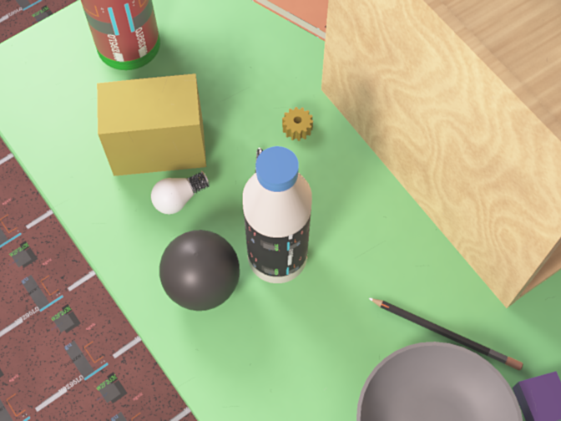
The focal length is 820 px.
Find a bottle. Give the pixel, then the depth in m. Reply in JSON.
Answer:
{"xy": [277, 216], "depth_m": 0.600}

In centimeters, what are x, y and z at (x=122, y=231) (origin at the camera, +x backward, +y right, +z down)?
(-73.1, -14.2, 1.9)

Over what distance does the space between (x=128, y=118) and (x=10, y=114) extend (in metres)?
0.160

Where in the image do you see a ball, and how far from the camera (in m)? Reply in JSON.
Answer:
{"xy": [199, 270], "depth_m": 0.645}

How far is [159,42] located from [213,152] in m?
0.139

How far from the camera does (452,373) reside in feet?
2.178

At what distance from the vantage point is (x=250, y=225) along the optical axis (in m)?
0.625

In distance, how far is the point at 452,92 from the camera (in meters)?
0.589

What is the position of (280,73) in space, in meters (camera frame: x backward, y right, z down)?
(-0.807, 0.000, -0.135)

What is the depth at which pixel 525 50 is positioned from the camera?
54.0 cm

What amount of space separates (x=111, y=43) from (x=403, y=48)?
0.975 feet

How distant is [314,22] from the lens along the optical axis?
81.6cm

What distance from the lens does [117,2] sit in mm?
719

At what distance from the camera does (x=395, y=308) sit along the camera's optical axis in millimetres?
693

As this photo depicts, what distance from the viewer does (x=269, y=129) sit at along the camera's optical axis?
2.552 feet

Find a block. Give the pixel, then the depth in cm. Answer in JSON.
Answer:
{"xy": [151, 124], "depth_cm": 69.3}

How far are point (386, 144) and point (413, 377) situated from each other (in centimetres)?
20.7

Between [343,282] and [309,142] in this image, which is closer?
[343,282]

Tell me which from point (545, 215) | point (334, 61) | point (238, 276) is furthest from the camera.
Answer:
point (334, 61)

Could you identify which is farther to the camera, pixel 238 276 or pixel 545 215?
pixel 238 276
